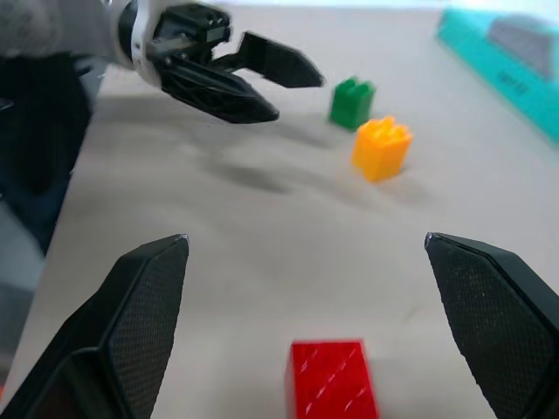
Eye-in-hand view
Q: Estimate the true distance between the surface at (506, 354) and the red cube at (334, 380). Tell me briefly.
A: Best guess: 7.5 centimetres.
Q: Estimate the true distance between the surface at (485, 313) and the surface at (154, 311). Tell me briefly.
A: Best guess: 7.2 centimetres.
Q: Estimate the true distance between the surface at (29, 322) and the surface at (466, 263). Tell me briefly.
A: Best guess: 19.8 centimetres.
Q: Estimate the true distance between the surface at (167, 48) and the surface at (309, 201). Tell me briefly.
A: Best guess: 13.5 centimetres.
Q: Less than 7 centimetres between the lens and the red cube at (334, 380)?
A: No.
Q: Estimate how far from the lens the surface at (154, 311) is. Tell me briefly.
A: It's 7.4 centimetres away.
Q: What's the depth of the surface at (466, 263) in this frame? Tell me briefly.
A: 8.1 centimetres, roughly.
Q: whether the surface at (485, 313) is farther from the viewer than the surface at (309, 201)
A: No.
